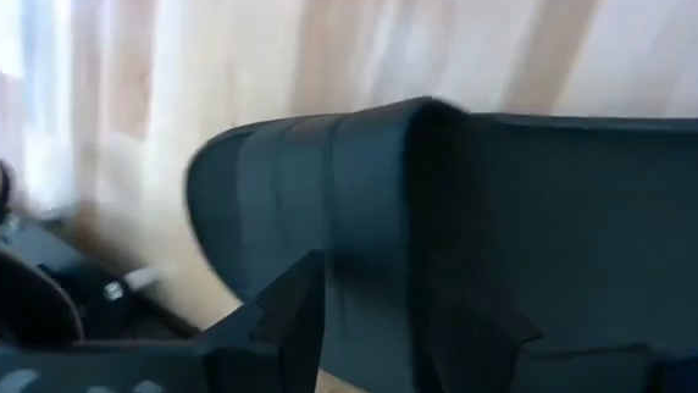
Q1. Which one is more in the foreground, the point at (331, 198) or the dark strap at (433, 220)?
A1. The point at (331, 198)

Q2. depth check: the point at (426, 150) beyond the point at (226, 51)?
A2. No

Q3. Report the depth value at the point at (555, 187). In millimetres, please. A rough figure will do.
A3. About 133 mm

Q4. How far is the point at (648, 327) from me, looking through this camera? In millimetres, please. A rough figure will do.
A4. About 129 mm

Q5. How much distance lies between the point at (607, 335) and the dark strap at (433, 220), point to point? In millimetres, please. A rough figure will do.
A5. About 69 mm

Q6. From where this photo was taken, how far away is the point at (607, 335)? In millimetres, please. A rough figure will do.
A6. About 135 mm

